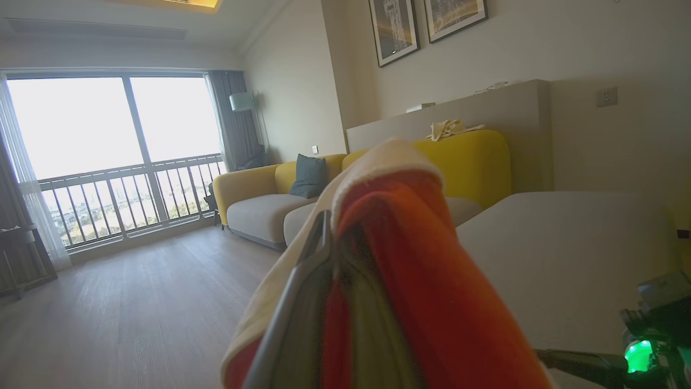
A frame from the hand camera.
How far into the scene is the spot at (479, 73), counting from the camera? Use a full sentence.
The distance from the camera to the spot at (479, 73) is 164.6 centimetres.
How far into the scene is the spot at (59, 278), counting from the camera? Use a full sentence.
The distance from the camera to the spot at (59, 278) is 211.5 centimetres.
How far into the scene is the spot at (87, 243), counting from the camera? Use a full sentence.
The distance from the camera to the spot at (87, 243) is 259.0 centimetres.
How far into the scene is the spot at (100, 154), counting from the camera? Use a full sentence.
The distance from the camera to the spot at (100, 154) is 268.6 centimetres.
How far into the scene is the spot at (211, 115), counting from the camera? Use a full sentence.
The distance from the camera to the spot at (211, 115) is 333.8 centimetres.
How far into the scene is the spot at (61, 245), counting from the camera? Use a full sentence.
The distance from the camera to the spot at (61, 245) is 239.3 centimetres.
